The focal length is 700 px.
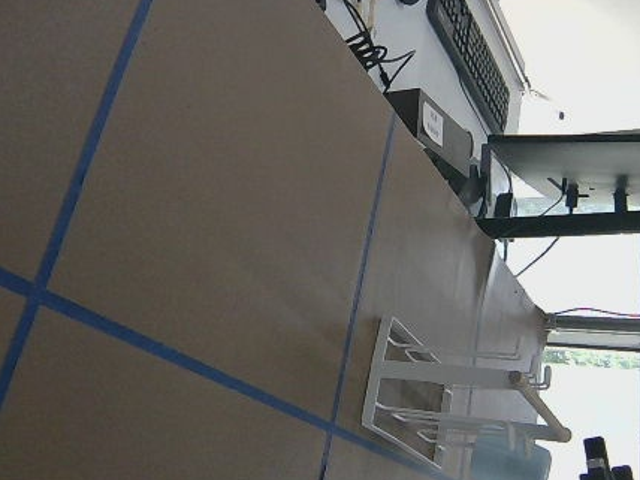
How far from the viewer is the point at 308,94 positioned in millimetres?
711

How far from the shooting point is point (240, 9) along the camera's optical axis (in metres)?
0.613

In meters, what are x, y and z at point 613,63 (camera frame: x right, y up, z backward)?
(1.096, 0.659, -2.581)

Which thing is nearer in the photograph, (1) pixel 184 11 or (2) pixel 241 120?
(1) pixel 184 11

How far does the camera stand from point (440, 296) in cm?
100.1

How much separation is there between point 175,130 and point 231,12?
13.3 cm

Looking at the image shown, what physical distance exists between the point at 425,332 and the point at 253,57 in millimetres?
486

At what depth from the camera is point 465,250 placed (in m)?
1.094

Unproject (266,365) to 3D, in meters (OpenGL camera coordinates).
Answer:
(-0.049, -0.115, -0.644)

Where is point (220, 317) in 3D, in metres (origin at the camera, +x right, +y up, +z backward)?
(-0.084, -0.065, -0.588)

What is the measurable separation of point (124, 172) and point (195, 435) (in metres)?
0.217

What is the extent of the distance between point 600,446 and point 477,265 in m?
0.384

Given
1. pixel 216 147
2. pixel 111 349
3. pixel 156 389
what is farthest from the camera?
pixel 216 147

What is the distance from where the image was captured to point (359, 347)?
31.32 inches

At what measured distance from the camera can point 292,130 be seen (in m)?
0.684

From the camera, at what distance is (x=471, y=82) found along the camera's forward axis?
1397mm

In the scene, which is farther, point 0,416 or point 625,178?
point 625,178

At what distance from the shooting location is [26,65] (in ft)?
1.407

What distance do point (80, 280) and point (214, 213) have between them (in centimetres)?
14.8

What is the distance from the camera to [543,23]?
2.440 m

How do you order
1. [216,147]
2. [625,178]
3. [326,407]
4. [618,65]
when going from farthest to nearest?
[618,65] → [625,178] → [326,407] → [216,147]

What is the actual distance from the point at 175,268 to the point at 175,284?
0.042 feet

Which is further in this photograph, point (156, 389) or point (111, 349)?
point (156, 389)
